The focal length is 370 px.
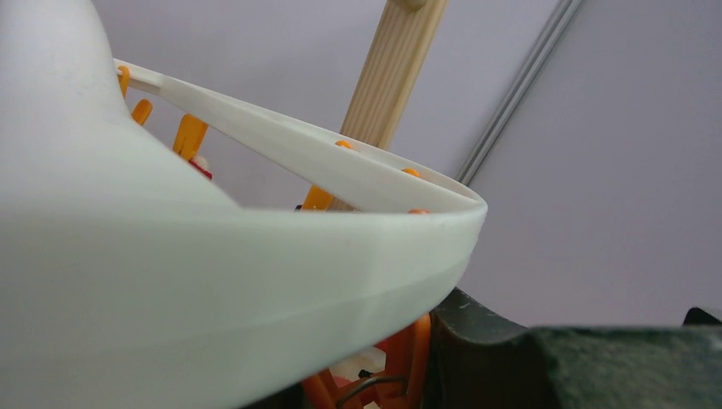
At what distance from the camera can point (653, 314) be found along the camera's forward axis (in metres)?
0.609

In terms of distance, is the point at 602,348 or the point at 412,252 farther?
the point at 412,252

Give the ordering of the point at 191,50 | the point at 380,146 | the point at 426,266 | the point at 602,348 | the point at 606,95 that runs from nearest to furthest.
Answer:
1. the point at 602,348
2. the point at 426,266
3. the point at 380,146
4. the point at 191,50
5. the point at 606,95

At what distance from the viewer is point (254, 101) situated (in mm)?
532

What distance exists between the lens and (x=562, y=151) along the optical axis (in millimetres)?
730

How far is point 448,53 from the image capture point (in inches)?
25.78

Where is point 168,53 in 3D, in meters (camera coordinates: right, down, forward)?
(-0.242, -0.184, 0.443)

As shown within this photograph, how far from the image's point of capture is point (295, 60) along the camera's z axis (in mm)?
526

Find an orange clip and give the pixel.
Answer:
(408, 354)

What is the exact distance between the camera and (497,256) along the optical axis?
82.6 cm

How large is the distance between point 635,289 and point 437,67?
520 millimetres

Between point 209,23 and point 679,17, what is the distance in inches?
28.61

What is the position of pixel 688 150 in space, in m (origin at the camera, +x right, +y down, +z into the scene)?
(0.515, -0.087, 0.583)

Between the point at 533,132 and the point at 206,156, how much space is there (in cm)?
63.9

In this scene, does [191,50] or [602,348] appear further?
[191,50]

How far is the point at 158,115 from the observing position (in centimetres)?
46.7

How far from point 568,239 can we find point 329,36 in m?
0.577

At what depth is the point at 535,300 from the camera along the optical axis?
0.759 meters
